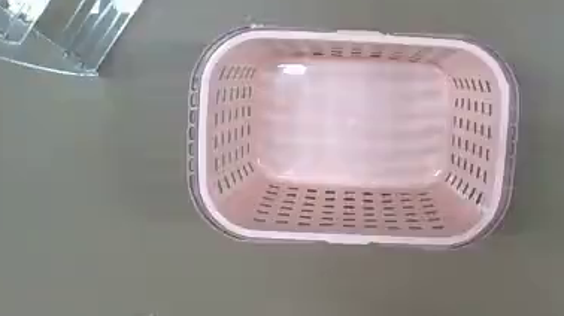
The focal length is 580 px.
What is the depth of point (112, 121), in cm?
69.7
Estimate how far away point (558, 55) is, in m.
0.701
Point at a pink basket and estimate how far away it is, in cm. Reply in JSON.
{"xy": [336, 137], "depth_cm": 70.1}
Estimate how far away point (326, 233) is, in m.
0.551
